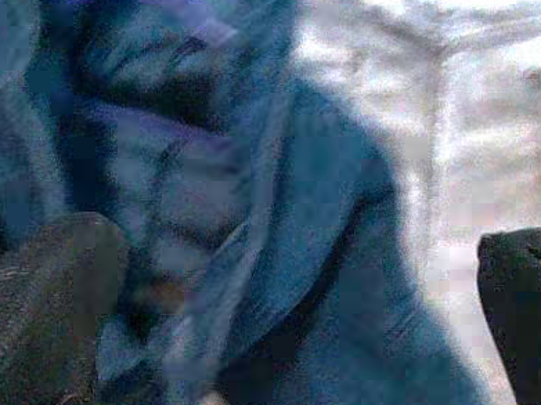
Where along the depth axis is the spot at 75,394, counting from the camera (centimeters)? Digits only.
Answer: 7.7
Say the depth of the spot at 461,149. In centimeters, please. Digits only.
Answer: 37.8
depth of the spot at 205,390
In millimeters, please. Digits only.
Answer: 259
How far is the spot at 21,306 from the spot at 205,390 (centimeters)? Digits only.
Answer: 20.6
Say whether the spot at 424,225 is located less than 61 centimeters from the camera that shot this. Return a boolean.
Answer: true
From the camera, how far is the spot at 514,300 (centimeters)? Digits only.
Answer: 9.0
